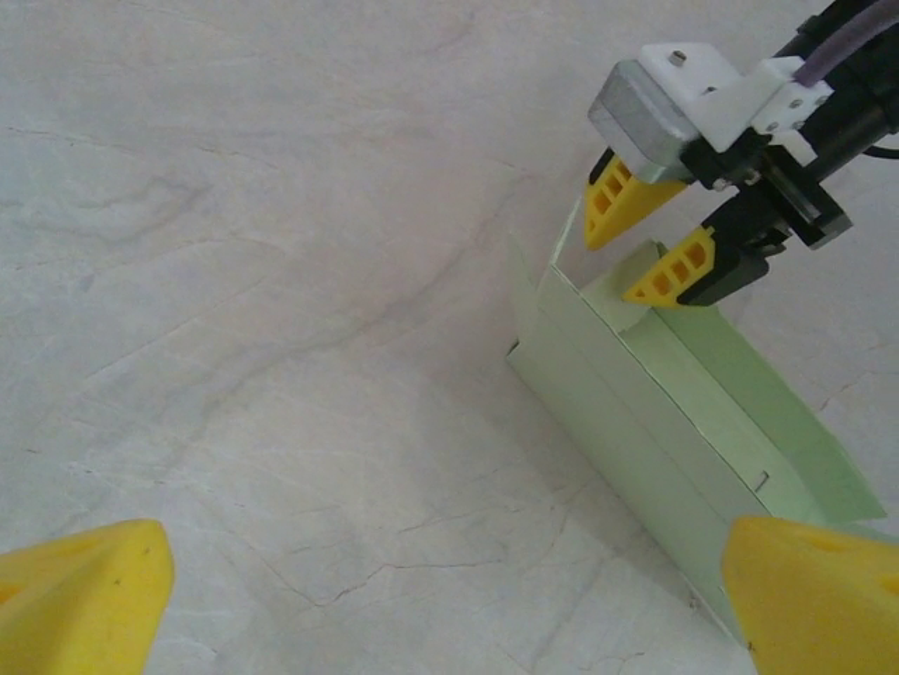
Is the paper box at (674,408) at a distance of less than 74 mm from the tips of the gripper fingers?
nope

